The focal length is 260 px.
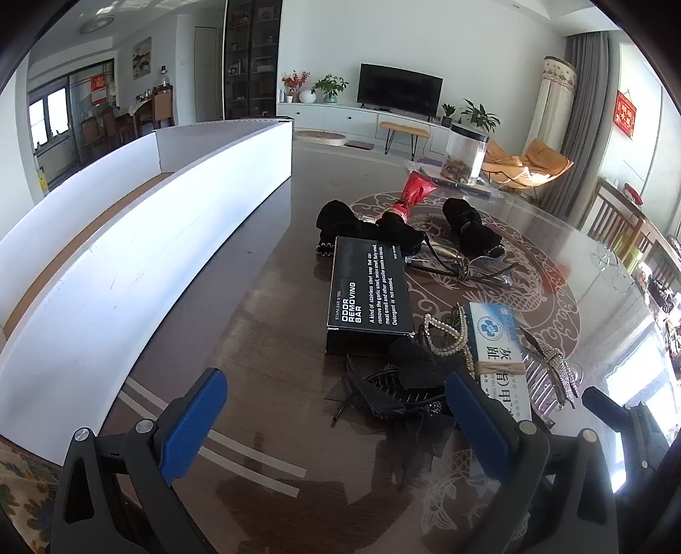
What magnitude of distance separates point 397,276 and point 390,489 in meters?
0.156

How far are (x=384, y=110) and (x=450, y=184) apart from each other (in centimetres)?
268.3

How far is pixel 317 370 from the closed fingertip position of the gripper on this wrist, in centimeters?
5.6

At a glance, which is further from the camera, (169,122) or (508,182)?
(169,122)

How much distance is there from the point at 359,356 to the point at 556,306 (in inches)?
11.13

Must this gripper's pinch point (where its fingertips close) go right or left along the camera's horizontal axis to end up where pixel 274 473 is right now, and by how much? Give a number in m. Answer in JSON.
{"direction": "left", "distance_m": 0.035}

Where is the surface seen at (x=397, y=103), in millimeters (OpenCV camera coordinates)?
(704, -2109, 2244)

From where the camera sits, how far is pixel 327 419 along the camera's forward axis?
0.516 feet

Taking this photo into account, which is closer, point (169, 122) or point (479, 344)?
point (479, 344)

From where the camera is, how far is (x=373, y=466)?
0.136 metres

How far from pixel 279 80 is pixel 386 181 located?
10.319 ft

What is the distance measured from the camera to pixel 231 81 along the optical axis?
7.909 ft

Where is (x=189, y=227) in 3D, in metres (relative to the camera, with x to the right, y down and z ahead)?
(-0.129, -0.061, 0.203)

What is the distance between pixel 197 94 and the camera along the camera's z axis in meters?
3.018

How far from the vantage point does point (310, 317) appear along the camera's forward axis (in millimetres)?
214

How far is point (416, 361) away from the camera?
0.156m

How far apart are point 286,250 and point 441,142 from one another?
282.3 cm

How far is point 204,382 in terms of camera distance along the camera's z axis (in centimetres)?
8.9

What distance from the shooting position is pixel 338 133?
8.463 ft

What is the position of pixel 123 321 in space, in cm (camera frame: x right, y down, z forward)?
(-15.4, 1.9, 14.6)

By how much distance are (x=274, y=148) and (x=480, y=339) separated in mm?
347

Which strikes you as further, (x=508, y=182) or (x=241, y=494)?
(x=508, y=182)

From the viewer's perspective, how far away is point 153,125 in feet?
8.984

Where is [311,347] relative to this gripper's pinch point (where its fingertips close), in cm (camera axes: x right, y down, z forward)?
(-1.6, 0.4, 6.4)

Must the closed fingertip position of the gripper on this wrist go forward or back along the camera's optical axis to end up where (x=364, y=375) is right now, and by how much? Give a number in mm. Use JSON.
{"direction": "forward", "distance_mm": 50}

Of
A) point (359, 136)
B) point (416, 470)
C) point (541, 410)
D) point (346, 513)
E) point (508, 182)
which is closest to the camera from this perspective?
point (346, 513)

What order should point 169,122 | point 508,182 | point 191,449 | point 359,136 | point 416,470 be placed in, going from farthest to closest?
point 169,122 → point 359,136 → point 508,182 → point 416,470 → point 191,449
